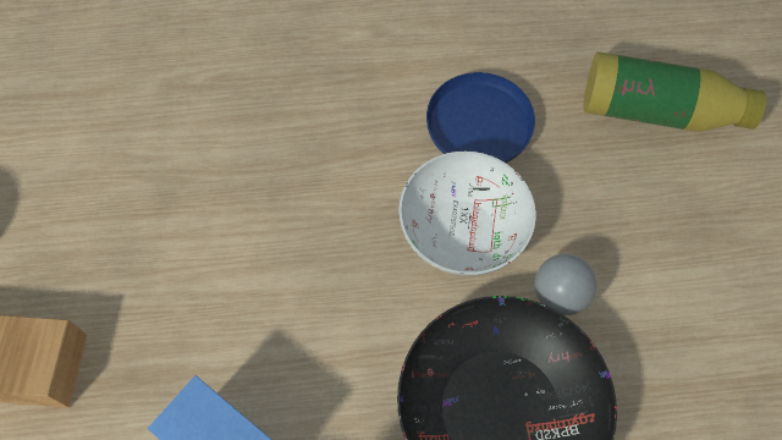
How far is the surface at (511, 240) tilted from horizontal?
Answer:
47 degrees
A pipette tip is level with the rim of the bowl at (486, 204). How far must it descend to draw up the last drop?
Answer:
3.1 cm
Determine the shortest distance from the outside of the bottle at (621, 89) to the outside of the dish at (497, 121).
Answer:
4.0 cm
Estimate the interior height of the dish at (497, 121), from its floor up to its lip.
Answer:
1.1 cm
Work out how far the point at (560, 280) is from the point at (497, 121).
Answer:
15.5 cm
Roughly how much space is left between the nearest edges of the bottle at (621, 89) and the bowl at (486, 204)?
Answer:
8.7 cm
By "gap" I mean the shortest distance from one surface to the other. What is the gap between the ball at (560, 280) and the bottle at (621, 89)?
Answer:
12.6 cm
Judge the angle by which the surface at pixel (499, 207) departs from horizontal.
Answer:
40 degrees
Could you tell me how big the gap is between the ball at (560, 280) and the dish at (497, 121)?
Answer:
8.7 cm
